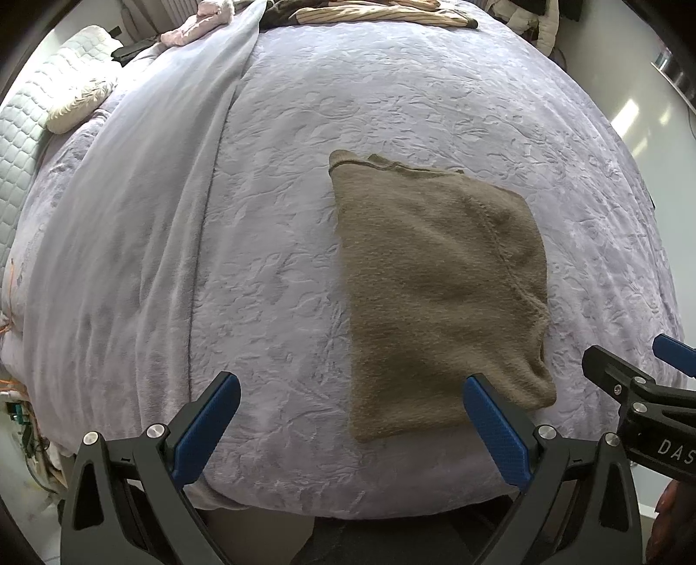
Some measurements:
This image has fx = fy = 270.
what depth is the point at x=403, y=360 at Answer: 19.2 cm
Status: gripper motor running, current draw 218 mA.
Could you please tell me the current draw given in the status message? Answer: 218 mA
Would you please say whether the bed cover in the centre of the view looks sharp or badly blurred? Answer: Fairly sharp
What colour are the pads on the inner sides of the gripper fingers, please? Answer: Dark blue
If you measured from the camera, would the small olive-brown knit garment near x=440, y=286 or the smooth lilac blanket near x=144, y=217 be closer? Answer: the small olive-brown knit garment
I'm trying to tell which is farther from the camera, the point at x=395, y=333 or the point at x=327, y=200. Answer: the point at x=327, y=200
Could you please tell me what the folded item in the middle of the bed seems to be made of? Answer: Soft knitted fabric
Can you tell how far the point at x=542, y=374 is from the camera? Answer: 19.1 cm
